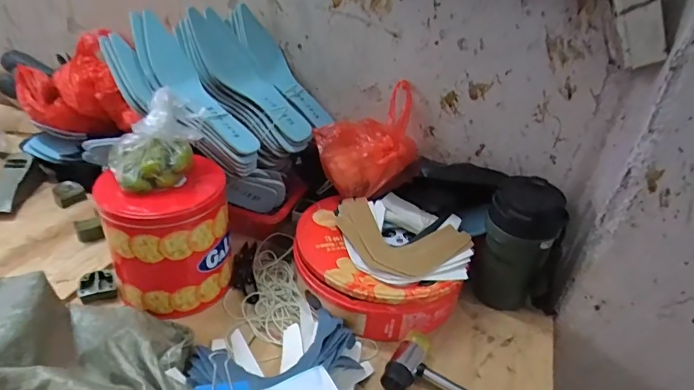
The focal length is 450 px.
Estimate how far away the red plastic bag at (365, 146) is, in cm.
69.9
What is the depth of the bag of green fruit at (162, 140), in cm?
54.5
